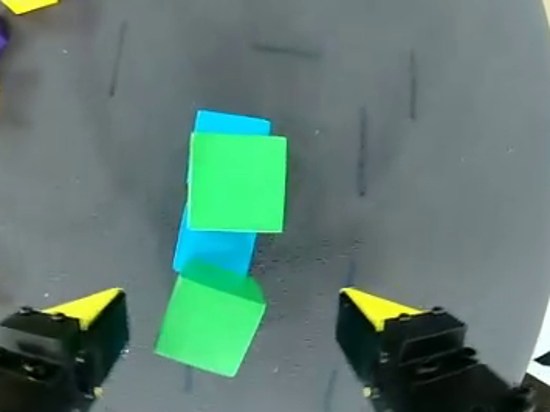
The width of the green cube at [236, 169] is 29 millimeters.
